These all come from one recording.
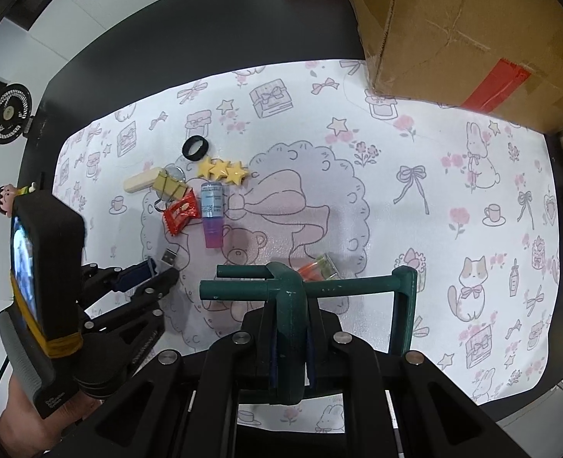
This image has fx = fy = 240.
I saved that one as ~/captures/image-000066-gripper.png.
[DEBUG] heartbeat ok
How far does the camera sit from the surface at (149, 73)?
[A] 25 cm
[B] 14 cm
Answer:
[A] 25 cm
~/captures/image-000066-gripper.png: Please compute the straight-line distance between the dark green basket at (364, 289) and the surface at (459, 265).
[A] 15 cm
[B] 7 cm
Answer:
[A] 15 cm
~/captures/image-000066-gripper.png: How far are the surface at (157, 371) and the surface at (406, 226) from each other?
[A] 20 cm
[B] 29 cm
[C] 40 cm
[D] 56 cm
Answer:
[A] 20 cm
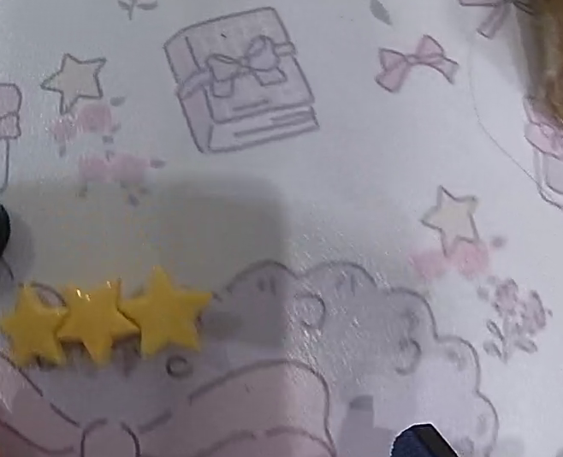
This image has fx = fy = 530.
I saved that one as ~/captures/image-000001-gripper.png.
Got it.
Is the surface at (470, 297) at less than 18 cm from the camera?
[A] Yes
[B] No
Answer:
[A] Yes
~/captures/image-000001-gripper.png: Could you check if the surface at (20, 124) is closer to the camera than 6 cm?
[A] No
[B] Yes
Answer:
[A] No
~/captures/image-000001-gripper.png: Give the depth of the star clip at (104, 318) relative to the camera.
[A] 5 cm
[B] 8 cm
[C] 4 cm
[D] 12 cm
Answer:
[D] 12 cm
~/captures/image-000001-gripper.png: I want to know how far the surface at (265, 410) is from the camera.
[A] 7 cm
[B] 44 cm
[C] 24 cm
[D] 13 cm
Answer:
[D] 13 cm
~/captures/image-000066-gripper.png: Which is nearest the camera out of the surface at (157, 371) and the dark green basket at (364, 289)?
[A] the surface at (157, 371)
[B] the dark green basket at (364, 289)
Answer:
[A] the surface at (157, 371)
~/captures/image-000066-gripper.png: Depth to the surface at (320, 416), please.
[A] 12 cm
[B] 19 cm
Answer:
[B] 19 cm
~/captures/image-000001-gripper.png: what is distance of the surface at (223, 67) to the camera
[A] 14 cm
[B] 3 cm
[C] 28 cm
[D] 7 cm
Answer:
[A] 14 cm
